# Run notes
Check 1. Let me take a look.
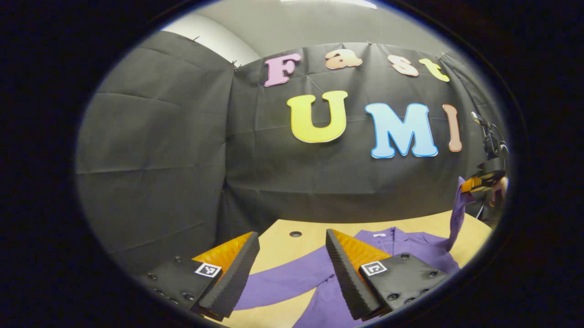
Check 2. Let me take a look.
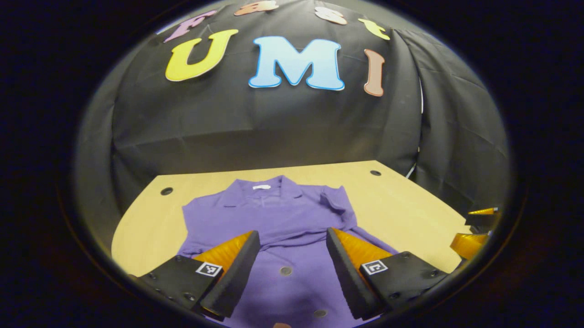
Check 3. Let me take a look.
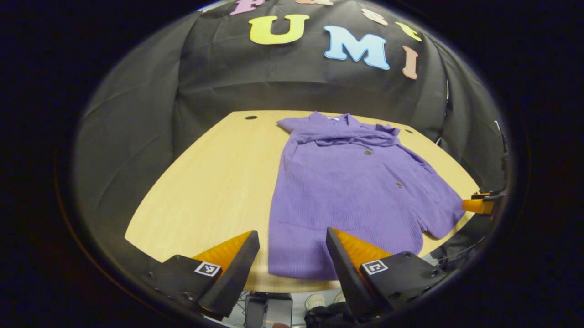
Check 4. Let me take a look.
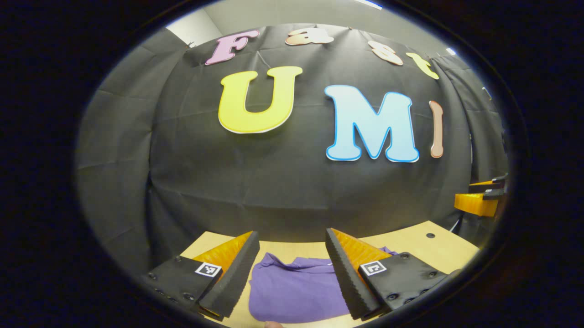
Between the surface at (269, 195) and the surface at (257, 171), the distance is 10.7 cm.
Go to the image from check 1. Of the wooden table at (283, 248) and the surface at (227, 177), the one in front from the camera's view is the wooden table at (283, 248).
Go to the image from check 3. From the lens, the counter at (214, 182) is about 27.5 cm away.
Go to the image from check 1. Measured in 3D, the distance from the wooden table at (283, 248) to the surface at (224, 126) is 109.7 cm.
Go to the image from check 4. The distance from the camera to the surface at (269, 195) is 50.9 cm.
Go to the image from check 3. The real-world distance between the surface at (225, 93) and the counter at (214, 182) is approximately 73.8 cm.
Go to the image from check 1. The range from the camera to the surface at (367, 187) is 65.9 cm.
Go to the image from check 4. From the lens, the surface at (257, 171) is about 50.5 cm away.
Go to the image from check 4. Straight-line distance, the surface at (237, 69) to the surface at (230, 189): 61.0 cm.
